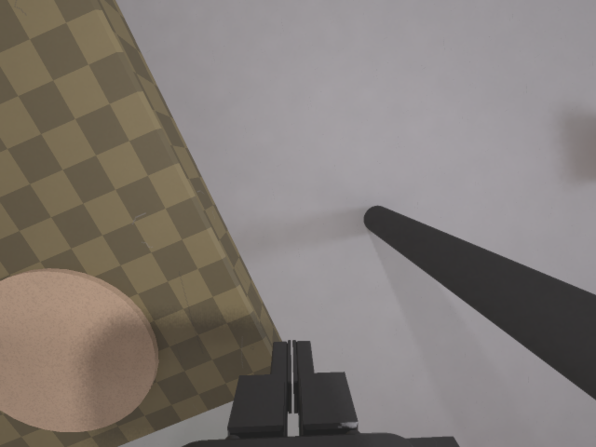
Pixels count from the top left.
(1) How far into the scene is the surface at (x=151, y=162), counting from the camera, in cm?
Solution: 13.2 centimetres
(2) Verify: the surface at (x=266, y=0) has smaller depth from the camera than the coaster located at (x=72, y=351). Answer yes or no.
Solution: no
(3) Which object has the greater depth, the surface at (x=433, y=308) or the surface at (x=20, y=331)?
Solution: the surface at (x=433, y=308)
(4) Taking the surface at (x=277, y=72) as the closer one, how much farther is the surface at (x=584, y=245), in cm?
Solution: 17.5 centimetres
